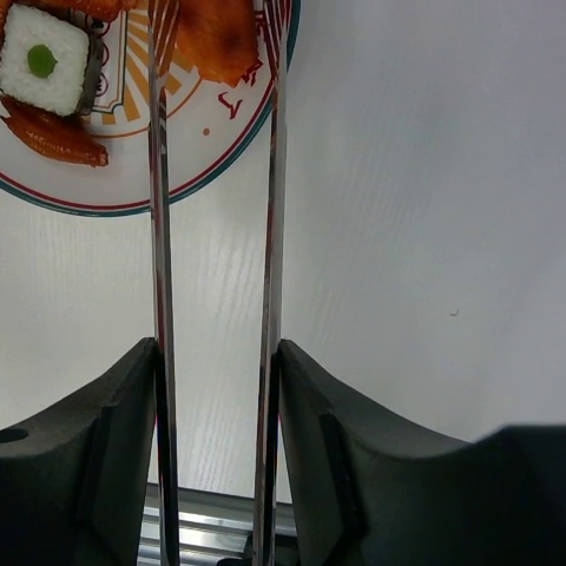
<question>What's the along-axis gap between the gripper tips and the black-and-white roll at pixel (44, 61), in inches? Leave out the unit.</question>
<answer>5.4</answer>
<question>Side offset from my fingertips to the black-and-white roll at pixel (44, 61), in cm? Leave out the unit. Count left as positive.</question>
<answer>+8.0</answer>
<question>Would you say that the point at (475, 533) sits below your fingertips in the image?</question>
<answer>yes</answer>
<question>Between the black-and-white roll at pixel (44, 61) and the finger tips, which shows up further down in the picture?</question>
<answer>the finger tips</answer>
